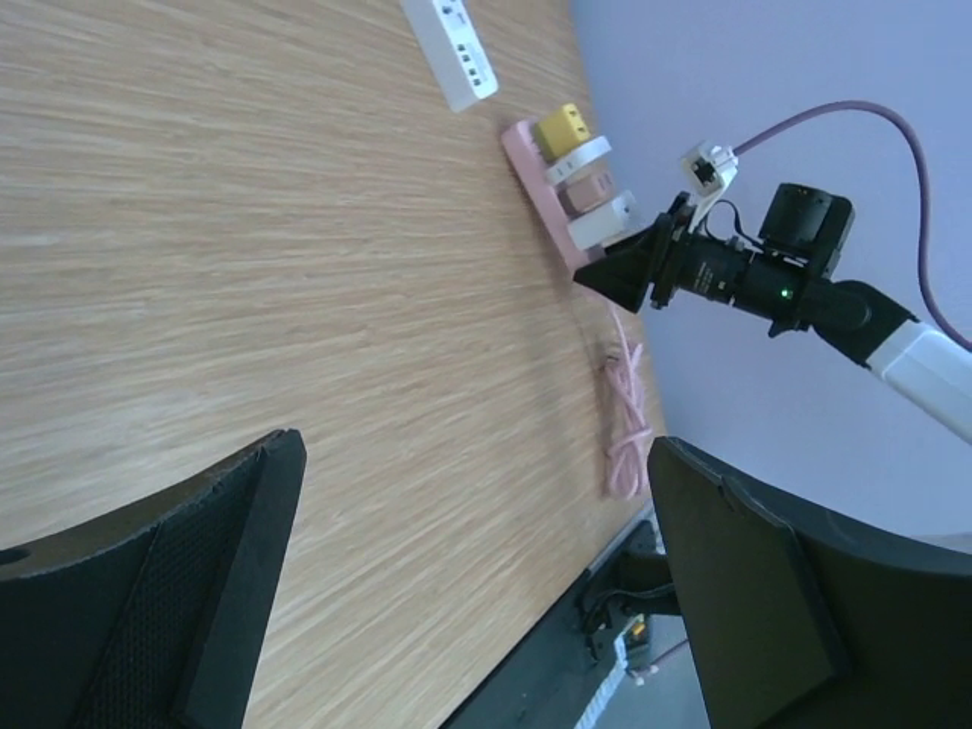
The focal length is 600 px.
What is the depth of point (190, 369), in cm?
31.3
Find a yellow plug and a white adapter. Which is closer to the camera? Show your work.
Yellow plug: at (562, 132), depth ≈ 60.7 cm
White adapter: at (444, 29), depth ≈ 50.7 cm
Compare the depths: 50.7 < 60.7
Closer: white adapter
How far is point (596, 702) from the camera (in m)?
0.58
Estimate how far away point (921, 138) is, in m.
0.67
